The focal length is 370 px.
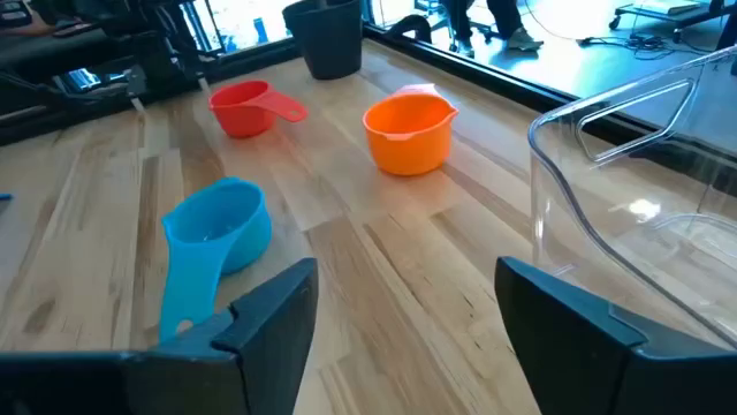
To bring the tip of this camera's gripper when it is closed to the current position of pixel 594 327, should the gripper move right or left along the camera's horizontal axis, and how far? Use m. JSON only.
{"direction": "right", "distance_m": 0.028}

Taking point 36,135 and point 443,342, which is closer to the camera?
point 443,342

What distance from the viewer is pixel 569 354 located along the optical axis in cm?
7.2

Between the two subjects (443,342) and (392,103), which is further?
(392,103)

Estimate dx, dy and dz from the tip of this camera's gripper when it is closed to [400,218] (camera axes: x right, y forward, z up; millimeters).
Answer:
(10, 189, 11)

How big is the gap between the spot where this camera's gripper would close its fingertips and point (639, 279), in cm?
8.8

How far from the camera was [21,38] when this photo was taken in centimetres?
92.7

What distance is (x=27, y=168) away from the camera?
49.0 centimetres

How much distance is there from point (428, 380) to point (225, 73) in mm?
645

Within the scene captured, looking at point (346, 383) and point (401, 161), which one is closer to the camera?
point (346, 383)

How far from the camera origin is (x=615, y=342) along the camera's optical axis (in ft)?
0.20

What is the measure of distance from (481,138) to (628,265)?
0.849 ft

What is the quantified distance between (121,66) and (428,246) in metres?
0.95

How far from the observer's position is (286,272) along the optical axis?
0.09 metres

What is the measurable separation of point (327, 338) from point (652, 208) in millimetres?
244

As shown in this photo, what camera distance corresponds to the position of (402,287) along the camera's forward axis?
0.24m

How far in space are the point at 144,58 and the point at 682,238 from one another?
0.72 metres

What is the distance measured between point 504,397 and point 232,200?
0.24 meters

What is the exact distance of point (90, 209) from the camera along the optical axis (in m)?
0.38

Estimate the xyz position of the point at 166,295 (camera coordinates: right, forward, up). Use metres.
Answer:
(-0.126, 0.223, -0.052)

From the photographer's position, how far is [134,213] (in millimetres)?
365

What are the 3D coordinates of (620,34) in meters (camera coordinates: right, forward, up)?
(2.000, 3.002, 1.423)

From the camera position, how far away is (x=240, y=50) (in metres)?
0.69

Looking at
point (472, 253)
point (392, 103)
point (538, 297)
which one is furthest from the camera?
point (392, 103)

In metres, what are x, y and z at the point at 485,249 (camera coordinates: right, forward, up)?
(0.077, 0.260, -0.029)

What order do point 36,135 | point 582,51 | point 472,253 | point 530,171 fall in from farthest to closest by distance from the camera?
point 582,51 → point 36,135 → point 530,171 → point 472,253

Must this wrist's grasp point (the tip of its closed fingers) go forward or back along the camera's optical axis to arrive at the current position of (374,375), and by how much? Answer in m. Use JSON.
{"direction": "forward", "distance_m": 0.093}
